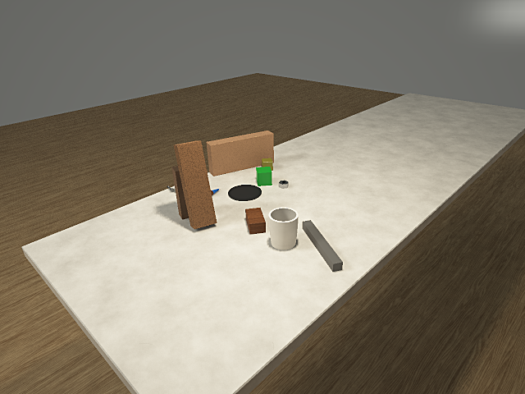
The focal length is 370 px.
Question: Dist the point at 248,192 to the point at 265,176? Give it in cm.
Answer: 7.3

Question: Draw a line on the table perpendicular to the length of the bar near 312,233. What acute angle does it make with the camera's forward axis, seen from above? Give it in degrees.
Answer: 74

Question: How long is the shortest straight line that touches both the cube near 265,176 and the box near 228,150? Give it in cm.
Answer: 9.1

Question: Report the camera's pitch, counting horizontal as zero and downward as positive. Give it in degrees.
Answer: 28

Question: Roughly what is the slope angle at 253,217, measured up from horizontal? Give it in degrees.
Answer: 0

